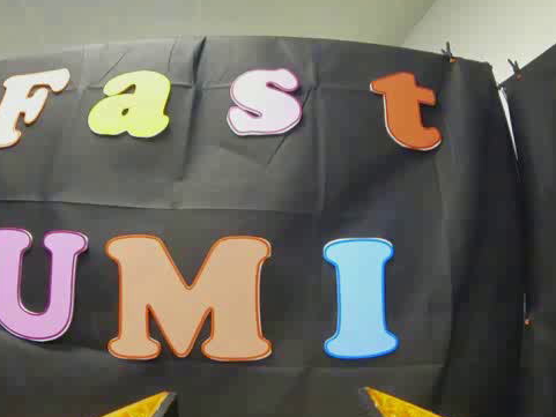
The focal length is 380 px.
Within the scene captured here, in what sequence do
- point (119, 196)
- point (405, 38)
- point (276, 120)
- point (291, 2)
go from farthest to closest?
point (405, 38) → point (291, 2) → point (276, 120) → point (119, 196)

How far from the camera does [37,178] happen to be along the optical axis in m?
0.86

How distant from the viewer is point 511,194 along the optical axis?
3.302 ft

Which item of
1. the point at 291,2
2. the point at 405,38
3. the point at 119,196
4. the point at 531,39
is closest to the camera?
the point at 119,196

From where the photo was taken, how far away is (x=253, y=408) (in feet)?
2.25

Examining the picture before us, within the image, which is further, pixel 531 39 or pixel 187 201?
pixel 531 39

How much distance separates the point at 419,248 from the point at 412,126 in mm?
421

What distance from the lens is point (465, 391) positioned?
29.11 inches

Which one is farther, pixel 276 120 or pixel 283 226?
pixel 276 120

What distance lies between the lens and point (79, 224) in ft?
2.69

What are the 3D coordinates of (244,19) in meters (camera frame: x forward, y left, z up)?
(2.147, 0.189, 1.377)

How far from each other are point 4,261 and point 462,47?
230.3 centimetres

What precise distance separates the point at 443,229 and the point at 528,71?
0.92 m

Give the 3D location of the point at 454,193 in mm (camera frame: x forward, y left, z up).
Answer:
(962, -480, 59)

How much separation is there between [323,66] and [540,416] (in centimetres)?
131.2

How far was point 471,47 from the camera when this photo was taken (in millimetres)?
1702

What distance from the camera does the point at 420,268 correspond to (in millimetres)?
853

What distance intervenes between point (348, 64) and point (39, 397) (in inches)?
53.35

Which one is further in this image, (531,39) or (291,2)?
(291,2)

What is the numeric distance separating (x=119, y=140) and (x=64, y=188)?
0.668ft

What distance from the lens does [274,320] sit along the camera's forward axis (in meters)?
0.77

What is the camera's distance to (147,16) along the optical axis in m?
1.95

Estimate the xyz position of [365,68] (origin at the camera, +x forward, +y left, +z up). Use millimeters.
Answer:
(1132, -282, 515)
